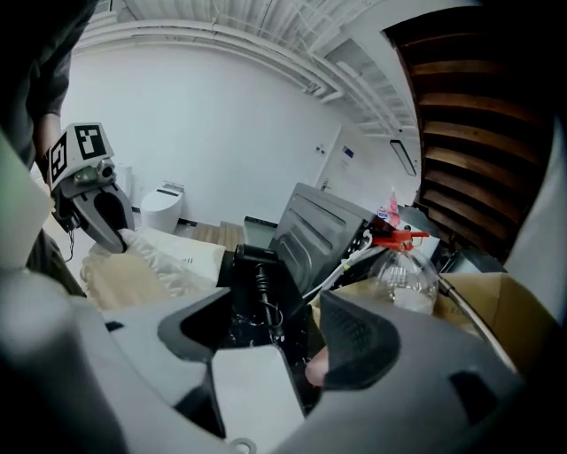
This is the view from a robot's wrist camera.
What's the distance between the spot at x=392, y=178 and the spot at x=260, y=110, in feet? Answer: Around 10.4 ft.
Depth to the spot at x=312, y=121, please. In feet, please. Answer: Around 5.4 ft.
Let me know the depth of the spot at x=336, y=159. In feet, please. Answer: Around 6.6 ft.
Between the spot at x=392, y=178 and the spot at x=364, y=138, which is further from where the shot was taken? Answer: The spot at x=392, y=178.
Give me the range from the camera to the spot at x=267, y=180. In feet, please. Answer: Around 6.3 ft.
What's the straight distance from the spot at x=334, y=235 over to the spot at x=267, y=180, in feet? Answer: Around 5.5 ft.
